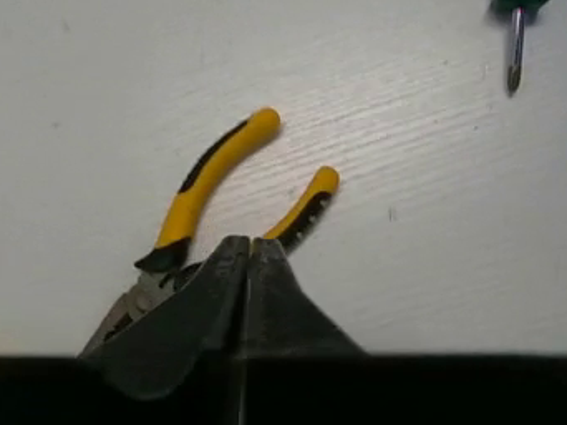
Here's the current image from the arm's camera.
range to the point at 42,309: 0.317m
estimated depth of the point at 247,138: 0.303m
the point at 174,100 camera range: 0.320m
distance from camera to the point at 557,130: 0.304m
Euclidean the point at 247,138–the point at 421,39: 0.098m
depth to the point at 2,148: 0.326m
the point at 209,248 depth (from camera): 0.313m
range to the point at 421,39: 0.313m
